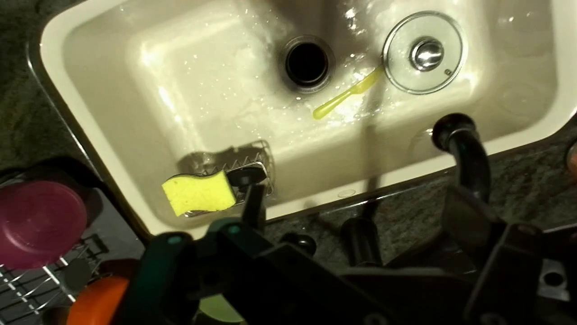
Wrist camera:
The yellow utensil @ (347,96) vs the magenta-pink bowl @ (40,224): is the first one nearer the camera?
no
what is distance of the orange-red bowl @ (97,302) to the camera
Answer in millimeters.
The camera is 465 millimeters from the orange-red bowl @ (97,302).
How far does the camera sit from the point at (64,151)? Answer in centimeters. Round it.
Approximately 52 centimeters.
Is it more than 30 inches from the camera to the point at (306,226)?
no
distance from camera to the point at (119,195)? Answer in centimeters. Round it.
Roughly 56 centimeters from the viewpoint.
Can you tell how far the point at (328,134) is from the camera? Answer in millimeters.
I'd estimate 706 millimeters.
